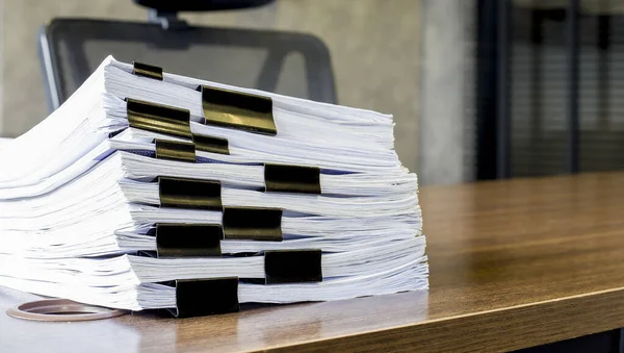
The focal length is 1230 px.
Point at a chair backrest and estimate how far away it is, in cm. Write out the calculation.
Pixel: (186, 56)
Edge pixels: (41, 46), (330, 65)
Apparent span = √((330 − 41)² + (65 − 46)²) = 290 px
True span ≈ 48.1 cm
Depth = focal length × true span / apparent span = 1230 × 48.1 / 290 = 204.0 cm
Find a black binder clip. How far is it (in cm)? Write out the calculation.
Pixel: (237, 110)
Edge pixels: (202, 99), (275, 123)
Apparent span = √((275 − 202)² + (123 − 99)²) = 77 px
True span ≈ 4.9 cm
Depth = focal length × true span / apparent span = 1230 × 4.9 / 77 = 78.3 cm
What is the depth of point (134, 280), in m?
0.719
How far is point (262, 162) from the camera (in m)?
0.773
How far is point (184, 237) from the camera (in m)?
0.736
